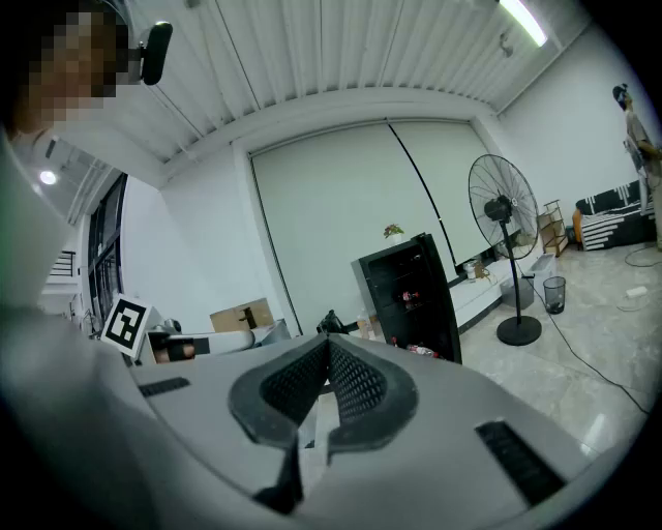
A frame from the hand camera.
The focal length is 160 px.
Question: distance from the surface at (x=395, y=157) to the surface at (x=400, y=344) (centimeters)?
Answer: 190.4 cm

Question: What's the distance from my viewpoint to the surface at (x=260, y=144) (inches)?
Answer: 58.6 in

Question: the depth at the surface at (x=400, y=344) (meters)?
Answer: 1.037 m

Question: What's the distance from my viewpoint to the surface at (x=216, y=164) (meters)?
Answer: 1.350 m

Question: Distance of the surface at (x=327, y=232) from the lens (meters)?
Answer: 1.464 m

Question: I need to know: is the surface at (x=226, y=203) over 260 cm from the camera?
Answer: no

